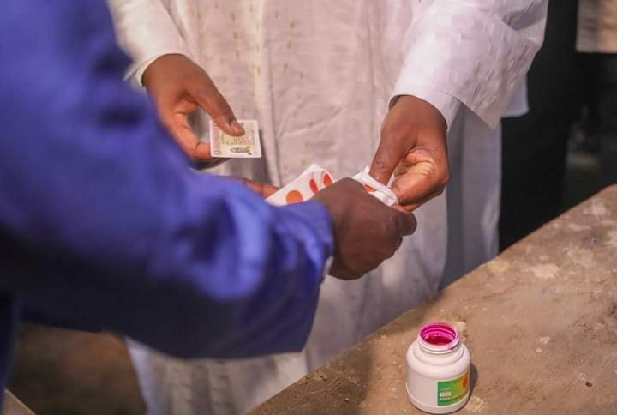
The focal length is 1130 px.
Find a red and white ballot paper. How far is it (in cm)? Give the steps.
Location: (322, 182)
Endpoints: (266, 199), (387, 187)
Size in pixels = sqrt((387 - 266)^2 + (199 - 187)^2) = 122 px
Real size ≈ 15.6 cm
Depth = focal length * real size / size in pixels = 1130 * 15.6 / 122 = 144.5 cm
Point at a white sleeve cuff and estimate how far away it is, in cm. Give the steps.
Location: (430, 98)
Endpoints: (396, 85), (458, 110)
Size in pixels = sqrt((458 - 396)^2 + (110 - 85)^2) = 67 px
Real size ≈ 9.0 cm
Depth = focal length * real size / size in pixels = 1130 * 9.0 / 67 = 151.8 cm
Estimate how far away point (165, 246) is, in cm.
97.8
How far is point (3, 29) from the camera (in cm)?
92.0
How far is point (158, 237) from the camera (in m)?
0.973
